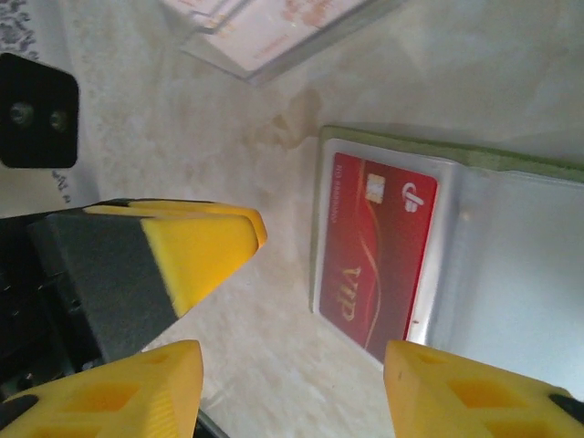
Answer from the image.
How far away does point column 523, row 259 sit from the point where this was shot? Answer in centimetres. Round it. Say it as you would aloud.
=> eleven centimetres
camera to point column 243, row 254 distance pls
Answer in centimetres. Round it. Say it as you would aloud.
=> thirteen centimetres
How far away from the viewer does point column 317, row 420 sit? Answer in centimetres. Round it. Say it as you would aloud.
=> twenty-three centimetres
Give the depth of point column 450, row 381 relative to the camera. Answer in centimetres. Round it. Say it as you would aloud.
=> seven centimetres
